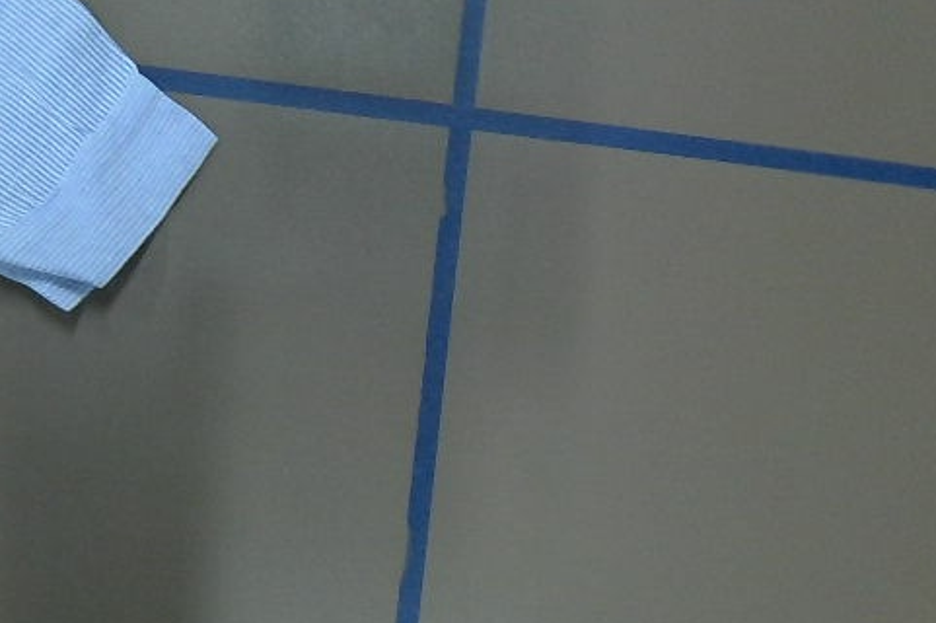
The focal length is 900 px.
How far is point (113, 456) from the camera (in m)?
0.39
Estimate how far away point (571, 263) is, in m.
0.40
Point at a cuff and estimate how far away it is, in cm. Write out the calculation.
Position in the image: (139, 160)
Edge pixels: (33, 282), (182, 109)
Size in the image = sqrt((182 - 33)^2 + (282 - 109)^2) = 228 px
Real size ≈ 9.8 cm
Distance from the camera = focal length * real size / size in the image = 900 * 9.8 / 228 = 38.7 cm
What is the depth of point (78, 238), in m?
0.38
